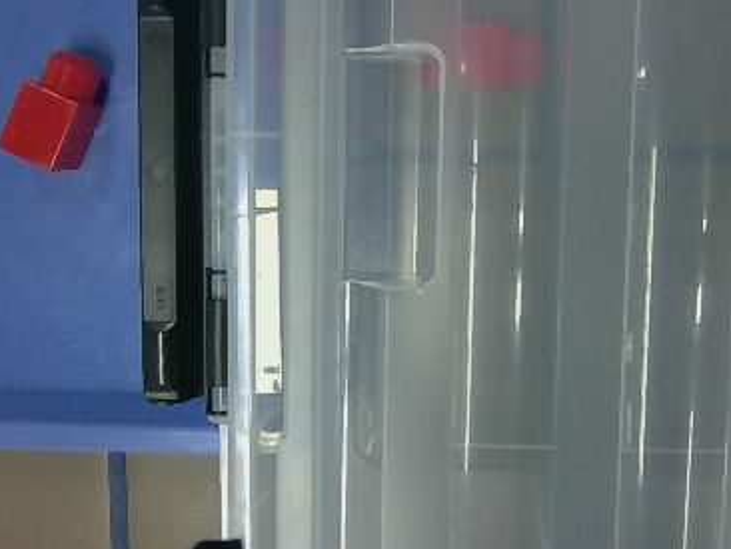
Pick the nearer of the spot at pixel [142, 182] and the spot at pixel [136, 350].
the spot at pixel [142, 182]
Estimate, in the real 3D scene, the distance from the spot at pixel [136, 350] to the spot at pixel [28, 496]. Measure in cm.
roughly 10.4cm
Estimate depth: the spot at pixel [158, 544]. Measure in cm.
roughly 52.9cm
How far is the spot at pixel [146, 540] from me, looking through this camera (cm)?
roughly 52.9cm
